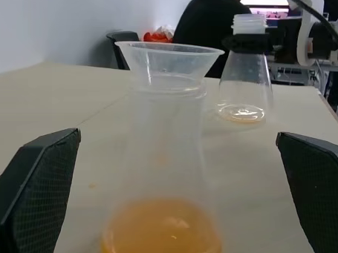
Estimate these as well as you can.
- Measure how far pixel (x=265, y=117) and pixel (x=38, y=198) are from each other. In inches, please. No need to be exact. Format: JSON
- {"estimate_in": 19}
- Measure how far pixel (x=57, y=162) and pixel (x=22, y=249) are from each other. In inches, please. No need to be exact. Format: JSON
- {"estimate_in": 1}
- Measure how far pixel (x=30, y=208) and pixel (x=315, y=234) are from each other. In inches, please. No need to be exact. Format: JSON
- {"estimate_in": 3}
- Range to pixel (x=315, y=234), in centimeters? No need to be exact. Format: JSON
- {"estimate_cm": 8}
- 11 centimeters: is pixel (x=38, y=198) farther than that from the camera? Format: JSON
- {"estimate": false}
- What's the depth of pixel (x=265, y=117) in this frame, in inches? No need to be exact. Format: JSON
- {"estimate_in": 20}
